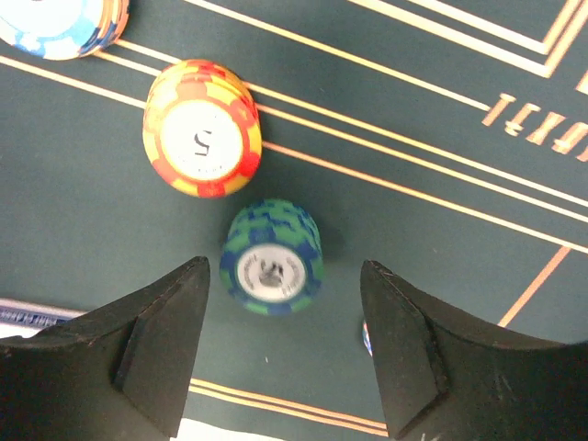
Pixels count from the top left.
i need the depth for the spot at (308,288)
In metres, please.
Approx. 0.14 metres
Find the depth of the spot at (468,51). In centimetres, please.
Approx. 12 centimetres
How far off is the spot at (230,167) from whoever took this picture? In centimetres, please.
Approx. 12 centimetres
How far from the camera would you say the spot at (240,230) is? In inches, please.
Approx. 5 inches
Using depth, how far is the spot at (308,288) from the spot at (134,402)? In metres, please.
Approx. 0.08 metres
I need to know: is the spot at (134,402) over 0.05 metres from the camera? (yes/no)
Yes
